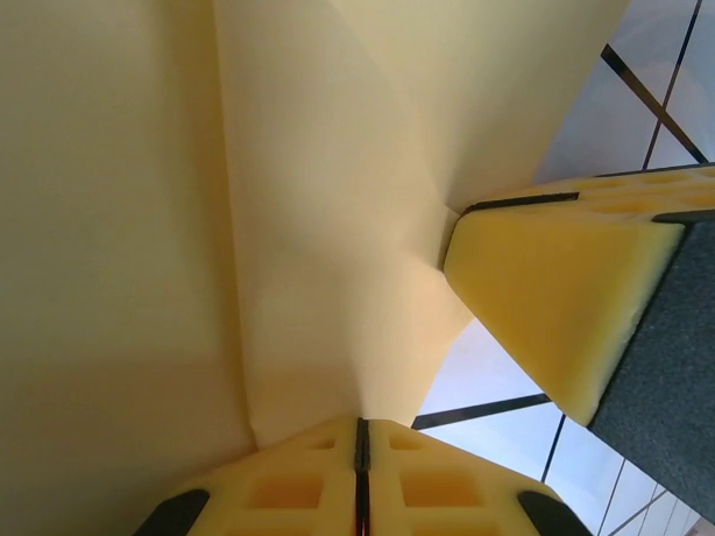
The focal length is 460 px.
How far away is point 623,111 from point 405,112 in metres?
0.090

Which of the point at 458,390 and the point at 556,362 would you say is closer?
the point at 556,362

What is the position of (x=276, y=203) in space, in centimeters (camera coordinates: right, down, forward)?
(-1.2, -1.0, 6.9)

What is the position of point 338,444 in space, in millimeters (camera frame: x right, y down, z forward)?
(-3, 30, 78)

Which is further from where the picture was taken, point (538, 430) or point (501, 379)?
point (538, 430)

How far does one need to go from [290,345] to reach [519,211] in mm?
48

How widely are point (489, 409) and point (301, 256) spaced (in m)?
0.083

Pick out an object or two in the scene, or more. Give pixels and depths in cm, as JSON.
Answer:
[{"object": "sheet", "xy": [219, 224], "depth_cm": 6.4}]

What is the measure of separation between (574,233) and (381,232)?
0.032 m

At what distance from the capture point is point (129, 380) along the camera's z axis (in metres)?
0.062

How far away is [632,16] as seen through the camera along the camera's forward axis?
12.3cm

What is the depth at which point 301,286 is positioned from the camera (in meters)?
0.076

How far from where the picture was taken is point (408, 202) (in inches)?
3.39

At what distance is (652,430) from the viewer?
0.070 m

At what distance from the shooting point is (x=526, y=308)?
0.078 metres

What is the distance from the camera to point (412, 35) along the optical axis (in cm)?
7.7

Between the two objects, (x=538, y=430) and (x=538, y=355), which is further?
(x=538, y=430)

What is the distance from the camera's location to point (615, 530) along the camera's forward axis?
0.264 meters
